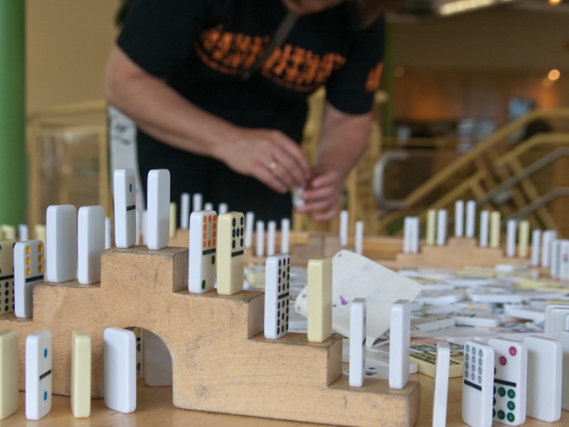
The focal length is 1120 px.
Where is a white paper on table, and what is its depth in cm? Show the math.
Position in the image: (363, 287)
Edge pixels: (299, 295), (419, 290)
Size in pixels = √((419 − 299)² + (295 − 290)²) = 120 px
Actual size ≈ 8.4 cm
Depth = focal length × actual size ÷ size in pixels = 1120 × 8.4 ÷ 120 = 78.4 cm
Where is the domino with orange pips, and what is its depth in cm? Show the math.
Position in the image: (202, 251)
Edge pixels: (200, 292), (204, 211)
Size in pixels = √((204 − 200)² + (292 − 211)²) = 81 px
Actual size ≈ 4.9 cm
Depth = focal length × actual size ÷ size in pixels = 1120 × 4.9 ÷ 81 = 67.8 cm
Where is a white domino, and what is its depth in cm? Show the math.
Position in the image: (38, 374)
Edge pixels: (37, 419), (39, 331)
Size in pixels = √((39 − 37)² + (419 − 331)²) = 88 px
Actual size ≈ 5.2 cm
Depth = focal length × actual size ÷ size in pixels = 1120 × 5.2 ÷ 88 = 66.2 cm
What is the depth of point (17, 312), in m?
0.707
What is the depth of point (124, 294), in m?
0.683
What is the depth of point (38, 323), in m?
0.699
